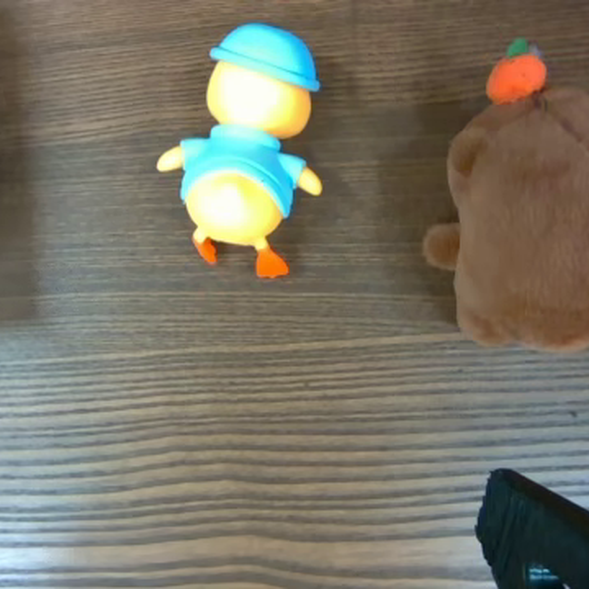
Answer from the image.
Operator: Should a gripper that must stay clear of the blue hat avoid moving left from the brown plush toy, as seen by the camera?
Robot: Yes.
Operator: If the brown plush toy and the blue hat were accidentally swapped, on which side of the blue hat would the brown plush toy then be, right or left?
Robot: Left.
